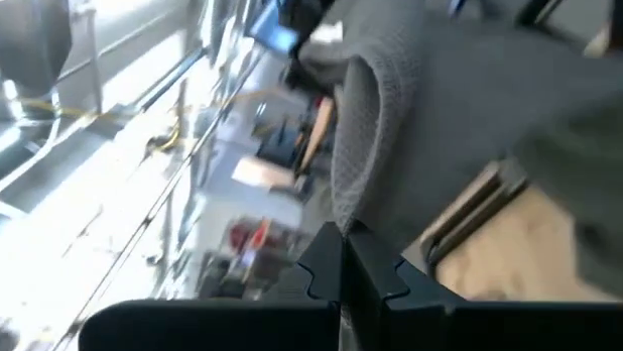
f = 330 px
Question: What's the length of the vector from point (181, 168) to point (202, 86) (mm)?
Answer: Between point (181, 168) and point (202, 86), the distance is 1184 millimetres.

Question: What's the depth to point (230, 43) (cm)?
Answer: Point (230, 43) lies at roughly 453.4 centimetres from the camera.

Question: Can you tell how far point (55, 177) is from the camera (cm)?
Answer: The camera is separated from point (55, 177) by 297.4 centimetres.

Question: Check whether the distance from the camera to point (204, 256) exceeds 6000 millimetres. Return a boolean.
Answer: False

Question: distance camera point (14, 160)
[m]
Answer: Point (14, 160) appears at a camera distance of 2.242 metres.

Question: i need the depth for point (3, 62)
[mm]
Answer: Looking through the camera, point (3, 62) is about 1841 millimetres away.

